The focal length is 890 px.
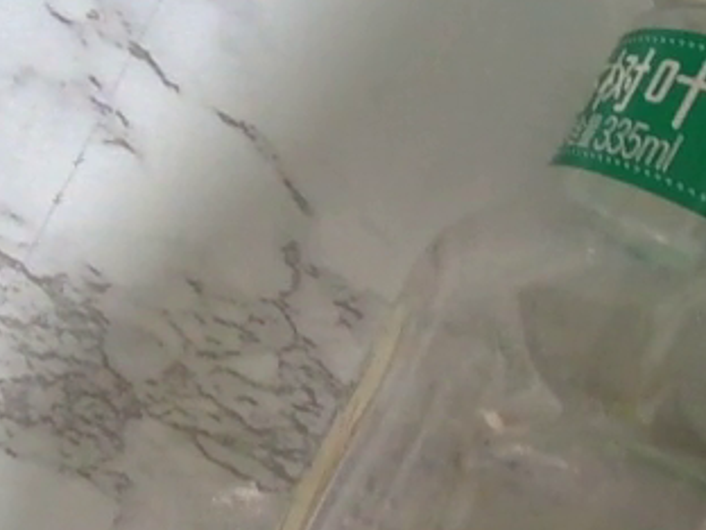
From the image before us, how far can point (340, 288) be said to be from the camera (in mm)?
138

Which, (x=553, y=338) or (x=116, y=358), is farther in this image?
(x=116, y=358)

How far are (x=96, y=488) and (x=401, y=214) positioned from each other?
66mm

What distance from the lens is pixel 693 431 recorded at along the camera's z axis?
8.8 centimetres

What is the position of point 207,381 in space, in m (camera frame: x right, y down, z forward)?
(-0.023, 0.018, 0.141)

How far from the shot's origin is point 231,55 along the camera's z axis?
134 millimetres

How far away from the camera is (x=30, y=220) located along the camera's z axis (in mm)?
139

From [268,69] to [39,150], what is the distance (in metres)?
0.036

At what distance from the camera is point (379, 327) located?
13.9 cm

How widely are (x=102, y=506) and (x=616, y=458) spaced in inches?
3.56

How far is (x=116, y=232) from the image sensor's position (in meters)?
0.139

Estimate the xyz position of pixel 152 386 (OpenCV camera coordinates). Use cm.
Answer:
(-3.1, 1.9, 14.2)

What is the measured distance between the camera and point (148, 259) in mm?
139

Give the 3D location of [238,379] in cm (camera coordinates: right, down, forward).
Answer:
(-1.8, 1.8, 14.1)

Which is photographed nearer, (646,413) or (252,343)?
(646,413)

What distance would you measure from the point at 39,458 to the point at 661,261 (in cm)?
10.3

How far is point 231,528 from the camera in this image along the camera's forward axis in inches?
5.69

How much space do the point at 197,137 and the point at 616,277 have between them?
7.0cm

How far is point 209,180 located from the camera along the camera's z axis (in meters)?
0.137

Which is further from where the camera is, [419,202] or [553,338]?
[419,202]
